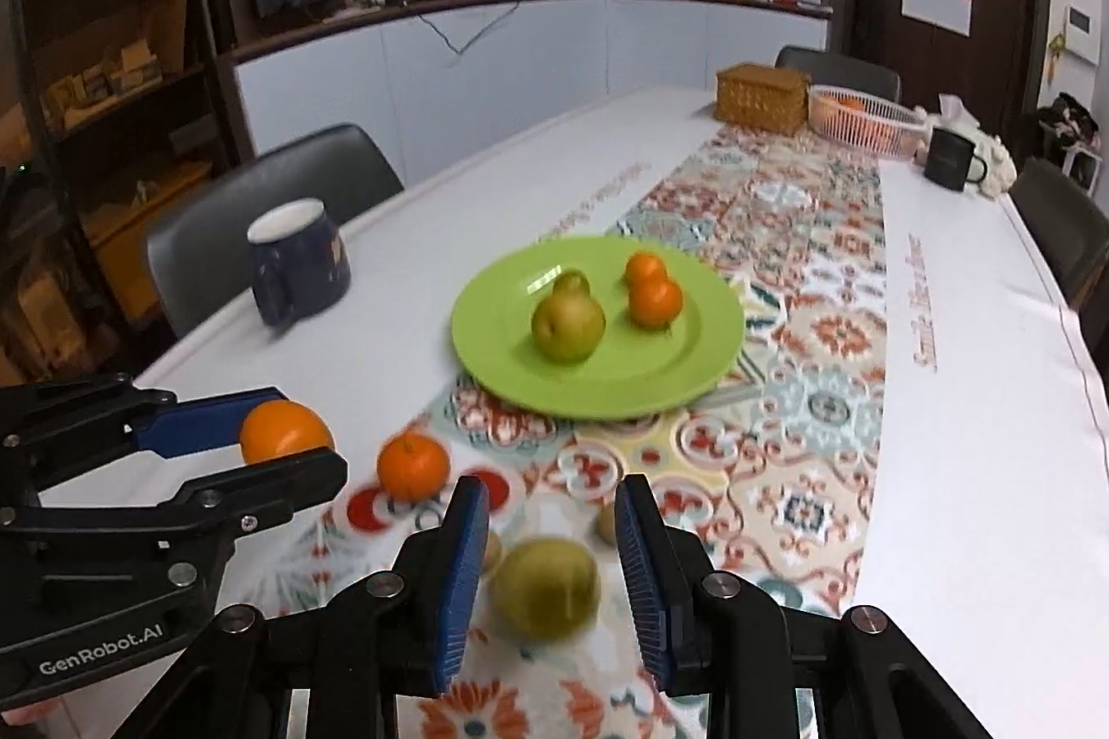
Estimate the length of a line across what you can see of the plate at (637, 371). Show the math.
Physical size ≈ 21.4 cm
Edges: (452, 328), (743, 328)
Size in pixels = 743 - 452 = 291 px
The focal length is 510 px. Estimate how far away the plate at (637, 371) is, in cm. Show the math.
Depth = focal length · physical size / size in pixels = 510 · 21.4 / 291 = 37.5 cm
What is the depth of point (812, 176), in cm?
63.3
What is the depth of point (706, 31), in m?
1.586
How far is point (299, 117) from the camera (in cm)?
91.1
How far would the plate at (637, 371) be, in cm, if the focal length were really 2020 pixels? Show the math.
Depth = focal length · physical size / size in pixels = 2020 · 21.4 / 291 = 148.5 cm
